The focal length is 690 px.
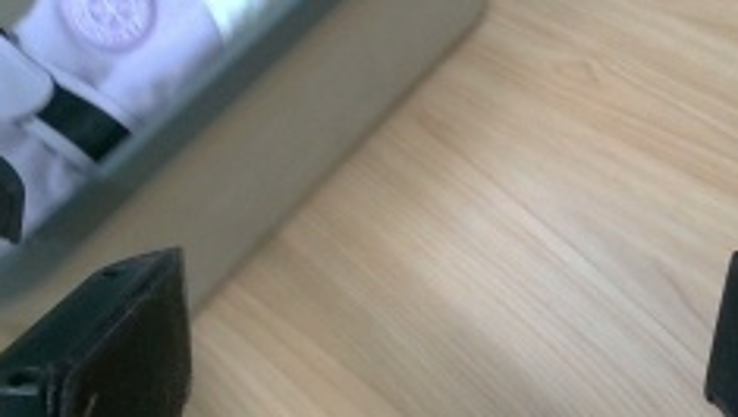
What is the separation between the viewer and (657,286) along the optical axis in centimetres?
23.1

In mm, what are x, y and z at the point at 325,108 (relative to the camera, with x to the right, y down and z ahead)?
(-17, -38, 263)

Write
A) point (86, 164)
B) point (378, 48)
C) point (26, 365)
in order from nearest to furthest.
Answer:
point (26, 365) → point (86, 164) → point (378, 48)

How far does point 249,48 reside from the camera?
216mm

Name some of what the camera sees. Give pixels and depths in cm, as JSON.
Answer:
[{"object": "glove", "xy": [142, 1], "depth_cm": 27.2}]

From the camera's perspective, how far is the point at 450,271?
0.254 meters

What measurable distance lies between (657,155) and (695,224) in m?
0.033

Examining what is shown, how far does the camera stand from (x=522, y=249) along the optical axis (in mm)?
252

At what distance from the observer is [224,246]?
26.0cm

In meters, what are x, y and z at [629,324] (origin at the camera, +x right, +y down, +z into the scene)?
(0.088, 0.039, 0.226)

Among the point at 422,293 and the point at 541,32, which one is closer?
the point at 422,293

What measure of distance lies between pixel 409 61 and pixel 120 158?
0.135 meters

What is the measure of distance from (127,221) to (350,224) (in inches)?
3.62

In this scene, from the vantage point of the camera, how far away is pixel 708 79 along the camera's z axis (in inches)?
10.77

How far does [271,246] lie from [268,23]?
0.095m

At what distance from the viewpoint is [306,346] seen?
0.823ft

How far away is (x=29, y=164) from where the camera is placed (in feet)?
0.771

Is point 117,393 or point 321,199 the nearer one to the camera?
point 117,393
